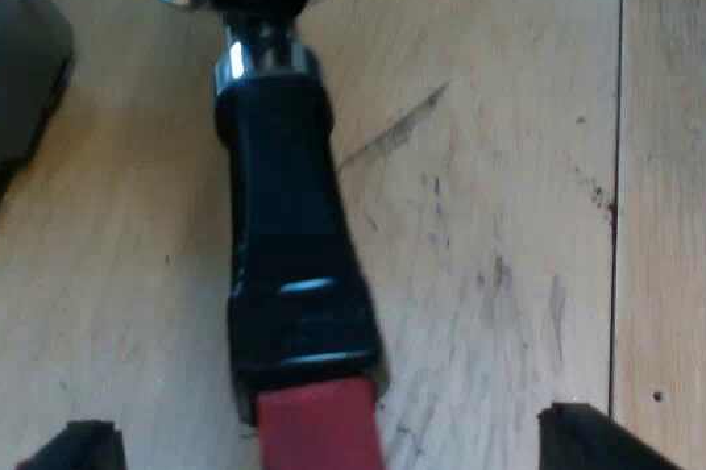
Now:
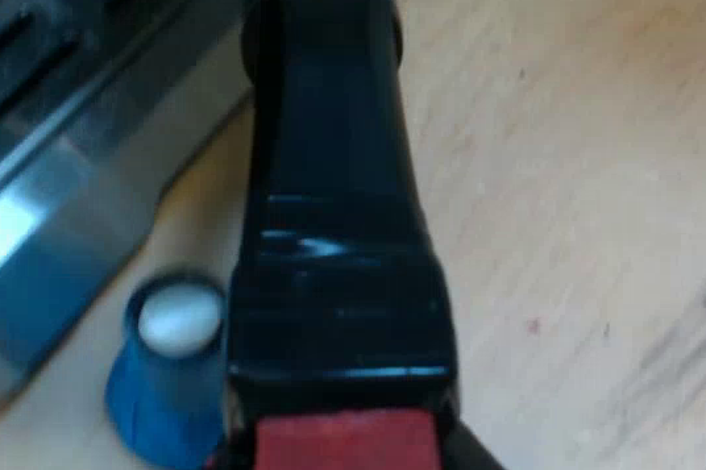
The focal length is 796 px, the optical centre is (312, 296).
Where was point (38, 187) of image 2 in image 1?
out of view
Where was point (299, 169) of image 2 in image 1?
moved
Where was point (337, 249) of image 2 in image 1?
moved
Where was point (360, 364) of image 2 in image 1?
moved
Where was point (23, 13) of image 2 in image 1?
out of view
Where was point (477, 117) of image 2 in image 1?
[127, 323]
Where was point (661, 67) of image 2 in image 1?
hidden
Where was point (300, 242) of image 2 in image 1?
moved
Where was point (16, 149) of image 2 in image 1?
out of view
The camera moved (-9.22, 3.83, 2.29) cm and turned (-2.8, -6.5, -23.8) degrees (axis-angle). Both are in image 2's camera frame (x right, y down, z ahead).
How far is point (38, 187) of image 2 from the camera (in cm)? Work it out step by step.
In image 1: out of view, so can't triangulate
Estimated depth ~ 20.6 cm
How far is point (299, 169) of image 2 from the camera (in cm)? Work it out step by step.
In image 1: it moved, so can't triangulate
Estimated depth ~ 10.8 cm
